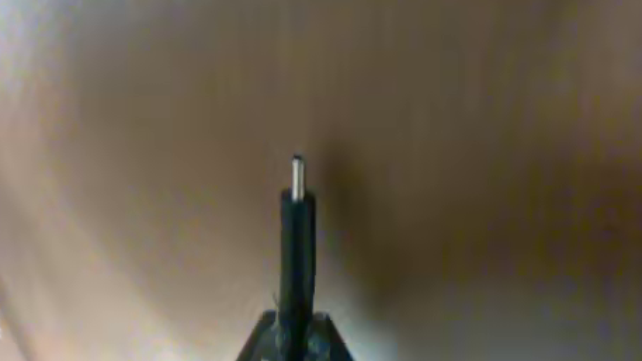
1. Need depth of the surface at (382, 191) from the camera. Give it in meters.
Roughly 0.079 meters.
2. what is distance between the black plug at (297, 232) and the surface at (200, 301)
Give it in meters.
Roughly 0.079 meters.
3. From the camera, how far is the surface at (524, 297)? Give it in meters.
Roughly 0.068 meters.
